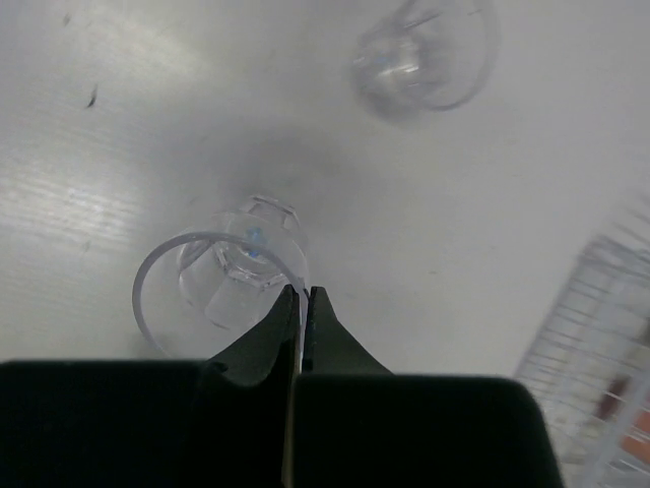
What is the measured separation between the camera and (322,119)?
0.271 m

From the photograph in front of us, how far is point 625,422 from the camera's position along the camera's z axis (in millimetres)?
313

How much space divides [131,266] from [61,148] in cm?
8.1

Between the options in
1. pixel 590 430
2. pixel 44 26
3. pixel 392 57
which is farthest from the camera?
pixel 590 430

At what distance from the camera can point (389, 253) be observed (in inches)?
12.70

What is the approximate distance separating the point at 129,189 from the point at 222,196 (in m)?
0.057

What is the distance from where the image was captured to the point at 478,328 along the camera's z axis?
1.264ft

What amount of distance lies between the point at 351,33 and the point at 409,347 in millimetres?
261

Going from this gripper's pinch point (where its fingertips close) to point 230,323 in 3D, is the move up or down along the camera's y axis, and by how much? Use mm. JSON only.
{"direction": "down", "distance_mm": 39}

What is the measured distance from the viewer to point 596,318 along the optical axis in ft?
1.448

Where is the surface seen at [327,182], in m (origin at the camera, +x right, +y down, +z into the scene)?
(0.003, -0.046, 0.286)

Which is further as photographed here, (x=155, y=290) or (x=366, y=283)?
(x=366, y=283)

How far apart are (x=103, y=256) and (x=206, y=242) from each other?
65 millimetres

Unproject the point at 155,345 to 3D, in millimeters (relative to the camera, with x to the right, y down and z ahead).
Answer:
(-119, 70, 281)

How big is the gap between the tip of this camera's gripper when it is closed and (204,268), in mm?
148

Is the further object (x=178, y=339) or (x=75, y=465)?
(x=178, y=339)

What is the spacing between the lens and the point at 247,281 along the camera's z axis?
287 mm

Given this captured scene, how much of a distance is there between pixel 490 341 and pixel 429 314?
88 millimetres

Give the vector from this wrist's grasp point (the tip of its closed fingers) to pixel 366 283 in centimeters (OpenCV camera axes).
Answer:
(4.1, 1.2, 17.5)

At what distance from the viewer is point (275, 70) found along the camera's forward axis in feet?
0.824

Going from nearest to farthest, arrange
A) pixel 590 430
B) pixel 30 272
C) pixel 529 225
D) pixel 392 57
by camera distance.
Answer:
pixel 30 272 → pixel 392 57 → pixel 529 225 → pixel 590 430

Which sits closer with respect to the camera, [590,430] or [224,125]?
[224,125]

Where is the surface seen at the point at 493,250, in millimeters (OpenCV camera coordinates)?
(153, 4, 358)

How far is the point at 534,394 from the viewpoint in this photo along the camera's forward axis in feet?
1.476

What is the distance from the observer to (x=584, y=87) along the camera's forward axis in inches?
13.16

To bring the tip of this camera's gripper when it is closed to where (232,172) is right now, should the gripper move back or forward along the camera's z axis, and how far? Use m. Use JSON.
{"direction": "forward", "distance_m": 0.113}

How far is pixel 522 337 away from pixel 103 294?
388 mm
